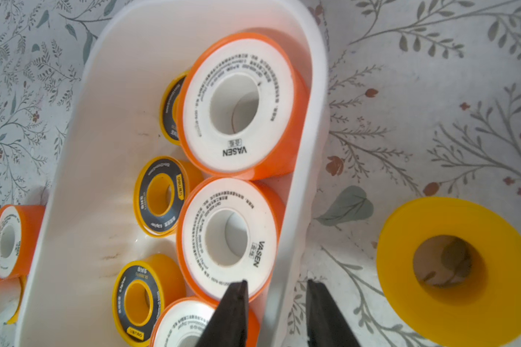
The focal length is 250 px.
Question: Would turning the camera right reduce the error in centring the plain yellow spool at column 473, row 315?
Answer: Yes.

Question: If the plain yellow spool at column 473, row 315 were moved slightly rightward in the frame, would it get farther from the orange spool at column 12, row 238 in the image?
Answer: Yes.

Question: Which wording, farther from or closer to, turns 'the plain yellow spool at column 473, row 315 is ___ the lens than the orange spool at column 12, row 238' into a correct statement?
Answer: Closer to.

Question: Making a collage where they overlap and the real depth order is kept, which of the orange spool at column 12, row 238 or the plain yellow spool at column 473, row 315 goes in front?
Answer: The plain yellow spool.

